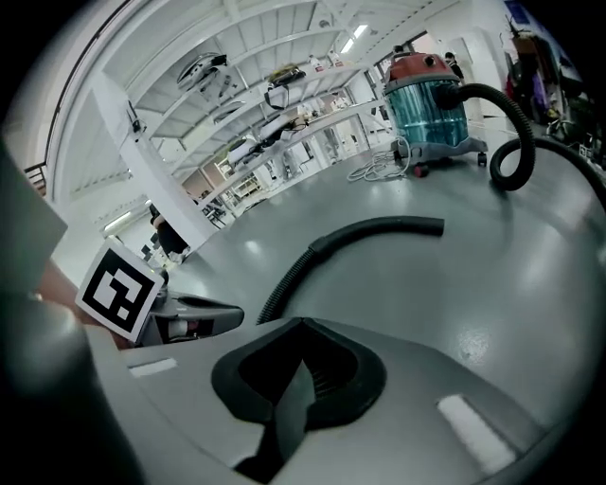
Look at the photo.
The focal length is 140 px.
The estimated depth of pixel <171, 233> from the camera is 51.5 in.
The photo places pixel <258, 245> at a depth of 22.4 in.
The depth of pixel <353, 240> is 12.6 in.
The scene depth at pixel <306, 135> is 37.7 in.
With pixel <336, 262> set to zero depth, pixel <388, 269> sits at -2.9 in.
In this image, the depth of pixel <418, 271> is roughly 7.9 in.
